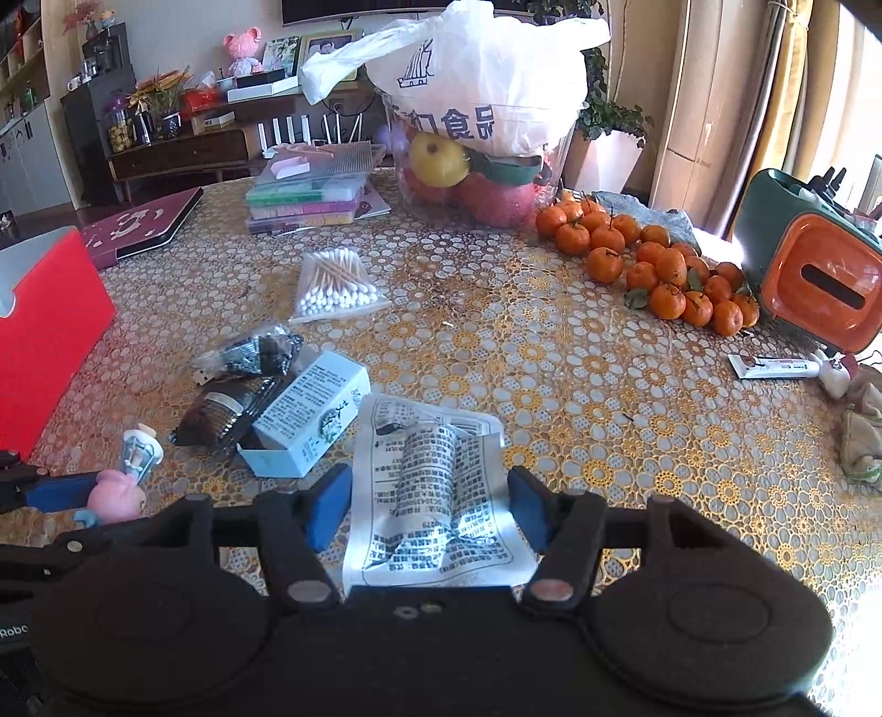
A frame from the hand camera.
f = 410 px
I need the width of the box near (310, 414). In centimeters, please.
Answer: Roughly 4.1 cm.
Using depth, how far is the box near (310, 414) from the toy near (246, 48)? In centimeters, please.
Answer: Roughly 219.5 cm.
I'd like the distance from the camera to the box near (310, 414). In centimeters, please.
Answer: Roughly 21.8 cm.
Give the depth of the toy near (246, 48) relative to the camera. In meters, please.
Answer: Roughly 1.389 m.
